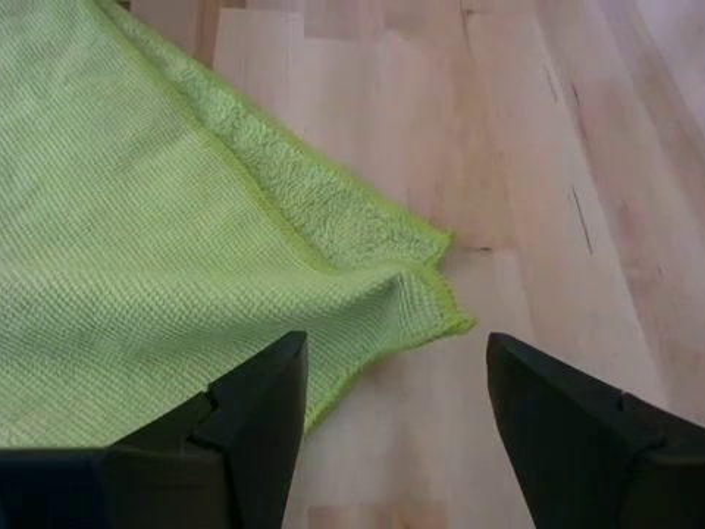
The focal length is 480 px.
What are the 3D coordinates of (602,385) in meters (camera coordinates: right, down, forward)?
(0.041, 0.020, 0.077)

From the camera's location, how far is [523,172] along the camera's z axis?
0.216m

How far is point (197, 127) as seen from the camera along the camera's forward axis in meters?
0.205

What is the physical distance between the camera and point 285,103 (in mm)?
220

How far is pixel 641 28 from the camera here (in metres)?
0.276

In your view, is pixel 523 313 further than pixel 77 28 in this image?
No

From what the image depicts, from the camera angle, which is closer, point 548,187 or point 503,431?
point 503,431

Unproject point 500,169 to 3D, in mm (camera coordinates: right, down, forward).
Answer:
(67, -43, 216)

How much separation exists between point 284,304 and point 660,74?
0.249 meters

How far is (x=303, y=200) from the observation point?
7.70 inches

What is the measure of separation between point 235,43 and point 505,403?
8.46 inches

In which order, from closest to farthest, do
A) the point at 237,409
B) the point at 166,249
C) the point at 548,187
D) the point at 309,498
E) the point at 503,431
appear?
the point at 237,409
the point at 503,431
the point at 309,498
the point at 166,249
the point at 548,187

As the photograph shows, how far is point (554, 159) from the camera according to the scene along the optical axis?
22.2cm

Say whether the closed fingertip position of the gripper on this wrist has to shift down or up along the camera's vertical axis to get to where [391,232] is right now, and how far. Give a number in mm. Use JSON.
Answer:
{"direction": "up", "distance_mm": 33}

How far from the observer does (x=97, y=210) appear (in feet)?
0.600

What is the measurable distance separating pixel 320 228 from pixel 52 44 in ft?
0.515

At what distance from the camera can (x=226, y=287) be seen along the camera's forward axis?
152 mm

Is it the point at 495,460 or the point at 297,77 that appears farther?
the point at 297,77

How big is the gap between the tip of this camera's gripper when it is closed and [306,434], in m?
0.061

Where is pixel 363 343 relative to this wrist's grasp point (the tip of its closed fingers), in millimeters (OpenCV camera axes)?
(-7, 6, 49)

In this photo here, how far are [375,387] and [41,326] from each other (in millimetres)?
108

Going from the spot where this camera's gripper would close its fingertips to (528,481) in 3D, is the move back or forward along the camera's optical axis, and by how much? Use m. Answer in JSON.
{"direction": "back", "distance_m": 0.024}

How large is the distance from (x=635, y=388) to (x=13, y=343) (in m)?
0.214

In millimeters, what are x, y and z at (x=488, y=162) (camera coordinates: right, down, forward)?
(62, -47, 217)

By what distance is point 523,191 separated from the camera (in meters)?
0.211

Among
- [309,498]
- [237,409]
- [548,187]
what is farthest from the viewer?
[548,187]

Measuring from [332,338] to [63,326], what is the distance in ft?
0.275
